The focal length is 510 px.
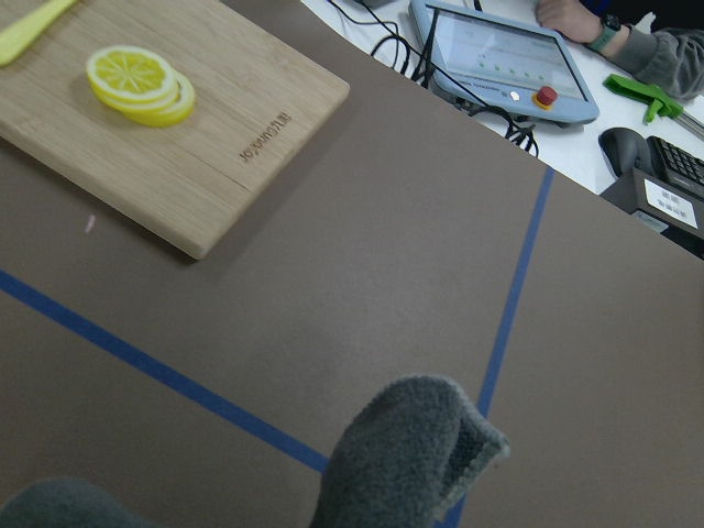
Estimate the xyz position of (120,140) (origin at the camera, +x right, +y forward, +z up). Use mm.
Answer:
(-150, 327, 79)

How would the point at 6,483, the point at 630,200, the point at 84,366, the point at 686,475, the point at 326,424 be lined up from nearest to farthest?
the point at 6,483, the point at 84,366, the point at 326,424, the point at 686,475, the point at 630,200

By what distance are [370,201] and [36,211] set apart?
0.743ft

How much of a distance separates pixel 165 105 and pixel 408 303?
0.713ft

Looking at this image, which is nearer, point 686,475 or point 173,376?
point 173,376

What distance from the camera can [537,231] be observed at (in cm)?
46.4

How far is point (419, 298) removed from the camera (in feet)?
1.242

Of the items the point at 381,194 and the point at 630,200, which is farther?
the point at 630,200

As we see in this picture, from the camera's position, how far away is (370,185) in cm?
41.2

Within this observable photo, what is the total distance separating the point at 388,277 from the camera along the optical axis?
1.235 ft

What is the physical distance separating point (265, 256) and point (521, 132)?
18.29 inches

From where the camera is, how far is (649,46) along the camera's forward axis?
876 millimetres

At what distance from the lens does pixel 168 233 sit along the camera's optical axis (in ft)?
1.041

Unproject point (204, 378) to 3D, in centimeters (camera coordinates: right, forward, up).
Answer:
(-8.6, 29.2, -6.7)

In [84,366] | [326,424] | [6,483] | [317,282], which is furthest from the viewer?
[317,282]

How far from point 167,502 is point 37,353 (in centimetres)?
10.3

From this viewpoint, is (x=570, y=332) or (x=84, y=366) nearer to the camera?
(x=84, y=366)

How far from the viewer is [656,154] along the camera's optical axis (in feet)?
2.456

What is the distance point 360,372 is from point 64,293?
7.14 inches

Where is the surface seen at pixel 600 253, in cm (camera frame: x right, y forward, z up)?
(23.5, 48.5, 0.8)

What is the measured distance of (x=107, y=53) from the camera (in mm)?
336

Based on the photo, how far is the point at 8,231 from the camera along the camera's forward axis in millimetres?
289

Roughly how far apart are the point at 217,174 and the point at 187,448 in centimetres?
17.5
